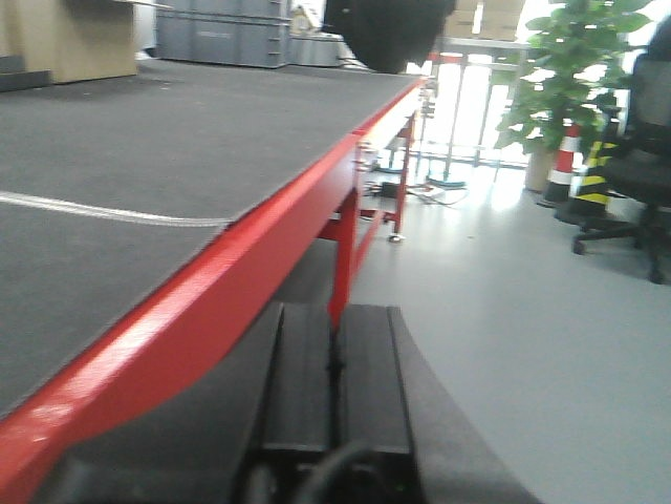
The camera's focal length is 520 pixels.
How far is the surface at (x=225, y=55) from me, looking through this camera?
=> Approximately 252.5 cm.
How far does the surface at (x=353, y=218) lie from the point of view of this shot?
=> 117.9 cm, roughly.
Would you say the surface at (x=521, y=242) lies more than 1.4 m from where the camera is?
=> Yes.
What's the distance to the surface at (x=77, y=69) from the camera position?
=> Depth: 140.7 cm.
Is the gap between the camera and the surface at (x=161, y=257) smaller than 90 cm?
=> Yes.
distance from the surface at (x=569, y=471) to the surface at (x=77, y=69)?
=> Just about 163.7 cm.
